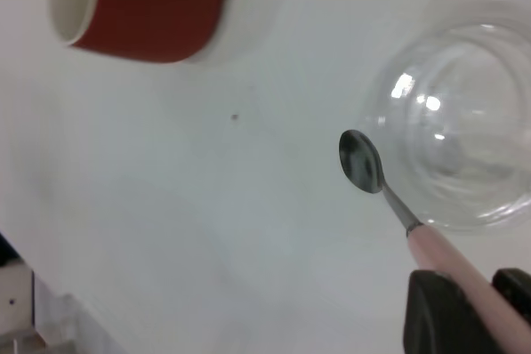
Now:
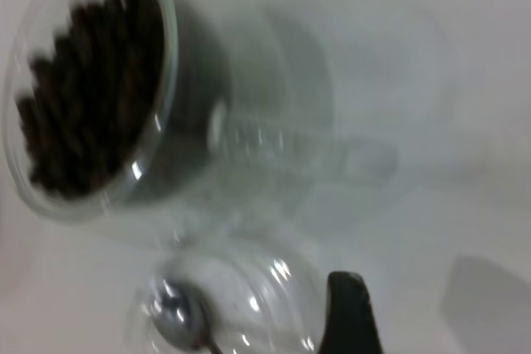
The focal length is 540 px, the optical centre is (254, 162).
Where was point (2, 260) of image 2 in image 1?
[235, 27]
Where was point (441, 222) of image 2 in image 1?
out of view
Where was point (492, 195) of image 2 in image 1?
out of view
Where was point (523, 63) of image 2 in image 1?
out of view
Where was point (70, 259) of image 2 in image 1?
[308, 22]
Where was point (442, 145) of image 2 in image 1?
out of view
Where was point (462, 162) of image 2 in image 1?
out of view
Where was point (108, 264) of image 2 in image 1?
[352, 25]
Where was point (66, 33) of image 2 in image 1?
out of view
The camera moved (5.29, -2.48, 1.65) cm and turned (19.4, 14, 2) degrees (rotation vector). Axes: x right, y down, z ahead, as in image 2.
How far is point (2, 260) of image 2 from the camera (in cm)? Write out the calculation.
In image 1: (235, 27)
Lens distortion: small
Corrected for the turn = (235, 27) rotated by (-19.4, -14, -2) degrees = (98, 215)
Shift in x = 98 - 2 = 96 px
Pixels from centre = 98 - 254 = -156 px
Depth = (focal length × move right - pixels from centre × move ahead) / shift = (540 × 5.29 - (-156) × 1.65) / 96 = (2856.6 - (-257.4)) / 96 = 3114 / 96 = 32.4 cm
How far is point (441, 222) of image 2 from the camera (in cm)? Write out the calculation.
In image 1: out of view, so can't triangulate
Depth ≈ 18.5 cm
